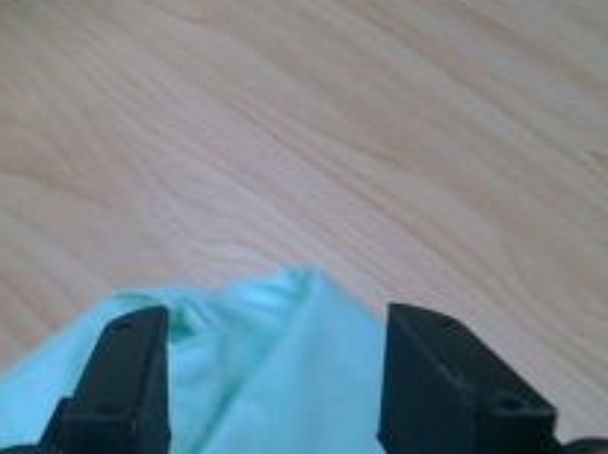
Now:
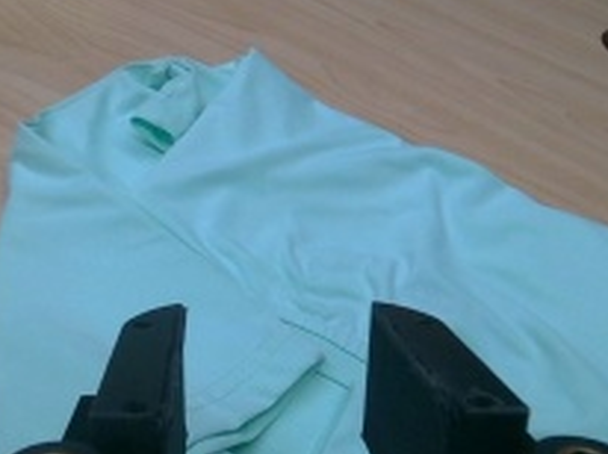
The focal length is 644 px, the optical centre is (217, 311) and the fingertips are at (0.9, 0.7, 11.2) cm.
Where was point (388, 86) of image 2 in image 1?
[602, 289]
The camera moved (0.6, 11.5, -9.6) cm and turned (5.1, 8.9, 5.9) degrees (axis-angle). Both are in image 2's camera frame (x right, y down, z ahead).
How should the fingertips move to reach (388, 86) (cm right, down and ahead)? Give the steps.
Match in image 1: (602, 289)
Lens distortion: small
Corrected for the turn = (602, 289) rotated by (-5.1, -8.9, -5.9) degrees = (475, 314)
Shift in y = 314 - 86 = 228 px
Pixels from centre = 314 - 311 = 3 px
Depth = (focal length · move down - pixels from centre · move ahead) / shift = (644 · 11.5 - 3 · (-9.6)) / 228 = (7406 - (-28.8)) / 228 = 7434.8 / 228 = 32.6 cm
Right of the camera = (x - centre x) · depth / focal length = (388 - 217) · 32.6 / 644 = 8.7 cm
Down from the camera = (y - centre y) · depth / focal length = (86 - 311) · 32.6 / 644 = -11.4 cm
From the fingertips = (right, down, depth) - fingertips = (8.7, -11.4, 32.6) - (0.9, 0.7, 11.2) = (7.8, -12.1, 21.4) cm
Between the fingers? no
